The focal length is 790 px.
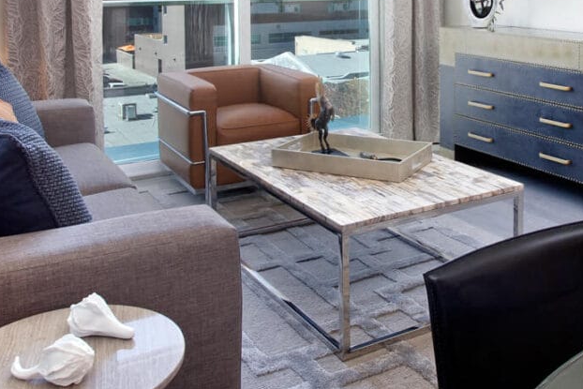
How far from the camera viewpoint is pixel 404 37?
5.34m

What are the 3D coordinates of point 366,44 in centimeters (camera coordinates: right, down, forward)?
(54, -108, 556)

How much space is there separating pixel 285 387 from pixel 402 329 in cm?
51

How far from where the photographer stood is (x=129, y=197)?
2895mm

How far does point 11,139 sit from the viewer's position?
1.91 meters

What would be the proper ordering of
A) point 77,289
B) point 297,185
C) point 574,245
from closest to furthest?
point 574,245 → point 77,289 → point 297,185

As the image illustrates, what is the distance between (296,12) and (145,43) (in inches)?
41.0

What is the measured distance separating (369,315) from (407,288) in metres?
0.28

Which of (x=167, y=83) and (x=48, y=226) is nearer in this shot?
(x=48, y=226)

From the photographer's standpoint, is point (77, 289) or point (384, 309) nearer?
point (77, 289)

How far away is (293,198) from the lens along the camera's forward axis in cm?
276

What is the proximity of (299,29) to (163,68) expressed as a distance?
3.18 ft

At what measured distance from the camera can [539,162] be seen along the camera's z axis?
4172 millimetres

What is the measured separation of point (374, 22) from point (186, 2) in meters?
1.37

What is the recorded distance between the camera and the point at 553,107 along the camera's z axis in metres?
4.01

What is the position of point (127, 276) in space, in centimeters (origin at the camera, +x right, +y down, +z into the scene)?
(-35, 18, 182)

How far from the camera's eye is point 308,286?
3173mm

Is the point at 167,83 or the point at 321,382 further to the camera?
the point at 167,83

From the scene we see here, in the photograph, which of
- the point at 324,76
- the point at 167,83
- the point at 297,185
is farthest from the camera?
the point at 324,76

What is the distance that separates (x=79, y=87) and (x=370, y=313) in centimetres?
233

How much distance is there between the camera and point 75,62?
441 cm

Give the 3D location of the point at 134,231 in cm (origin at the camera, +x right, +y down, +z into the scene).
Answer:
(-35, 8, 188)

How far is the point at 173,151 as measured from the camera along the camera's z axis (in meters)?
4.59
